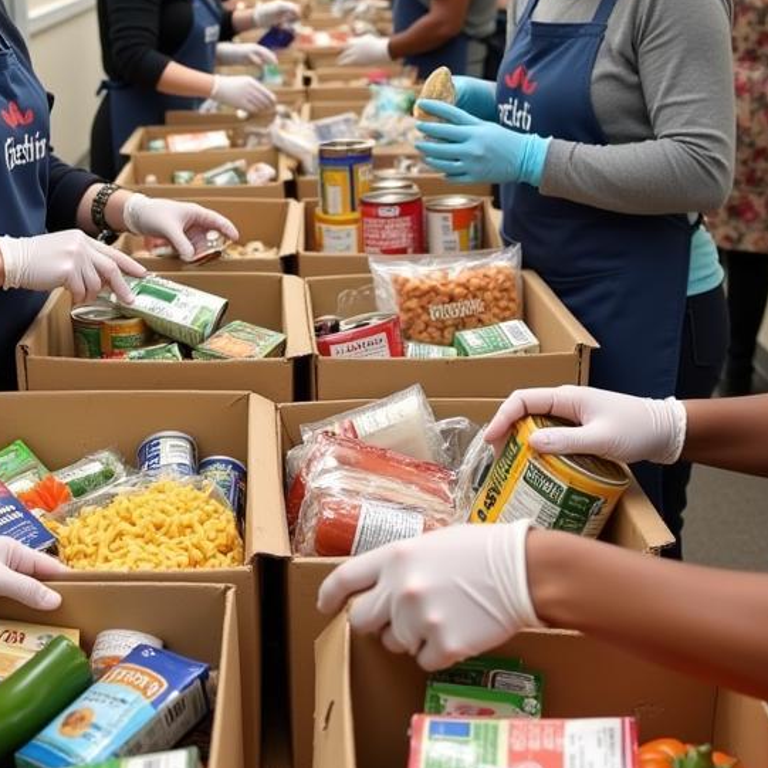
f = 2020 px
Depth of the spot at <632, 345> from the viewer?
264.8 centimetres from the camera.

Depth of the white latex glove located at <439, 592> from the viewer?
152.8 centimetres from the camera.

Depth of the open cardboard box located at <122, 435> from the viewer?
216.5 centimetres from the camera.

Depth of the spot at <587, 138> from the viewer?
262.3 centimetres from the camera.

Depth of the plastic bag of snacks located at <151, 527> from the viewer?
187.1 centimetres from the camera.

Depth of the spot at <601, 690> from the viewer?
162.7 centimetres from the camera.

